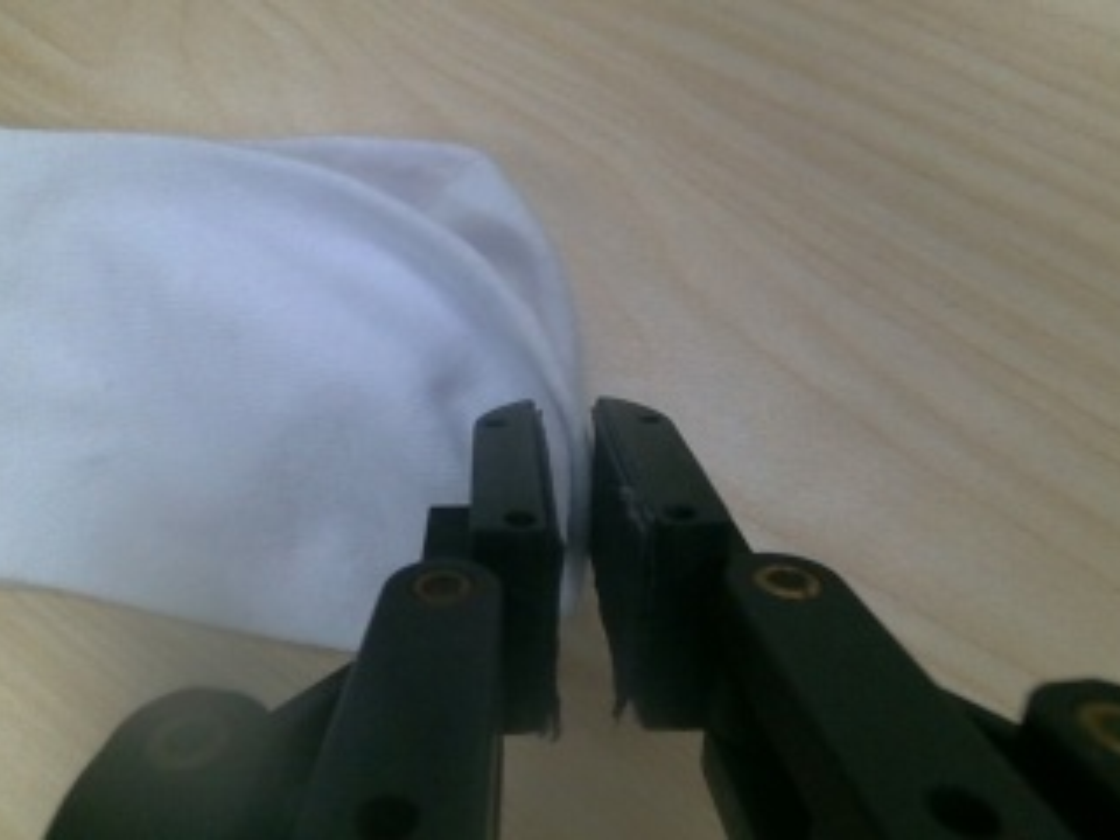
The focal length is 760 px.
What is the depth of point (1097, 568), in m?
0.126
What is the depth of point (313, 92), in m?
0.148
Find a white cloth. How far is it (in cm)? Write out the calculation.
Position in the image: (141, 355)
Endpoints: (152, 605), (183, 141)
Apparent size = sqrt((183 - 152)**2 + (605 - 141)**2) = 465 px
Physical size ~ 8.2 cm
Depth = focal length * physical size / apparent size = 760 * 8.2 / 465 = 13.4 cm
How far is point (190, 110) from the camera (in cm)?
15.0
